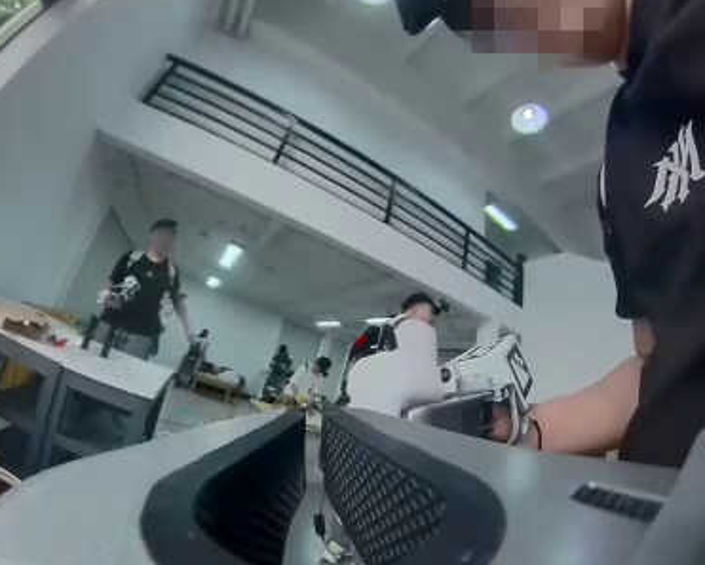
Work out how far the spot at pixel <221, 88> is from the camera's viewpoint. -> I'd say 273.8 cm.
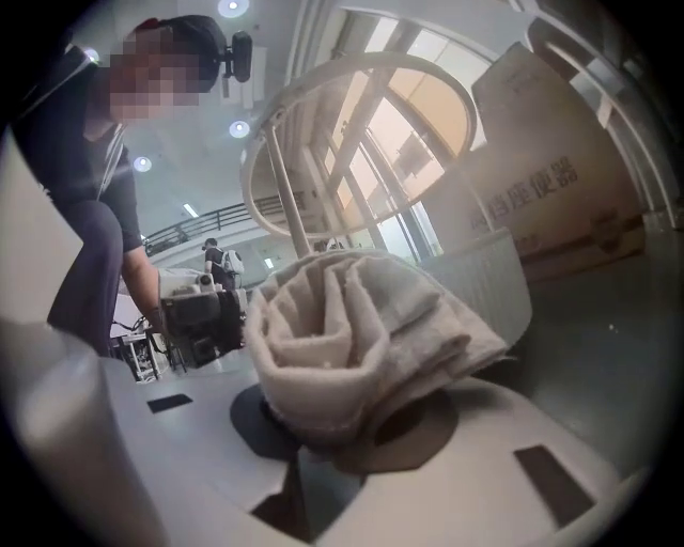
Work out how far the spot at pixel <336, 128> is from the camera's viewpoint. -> I'd say 279.0 cm.
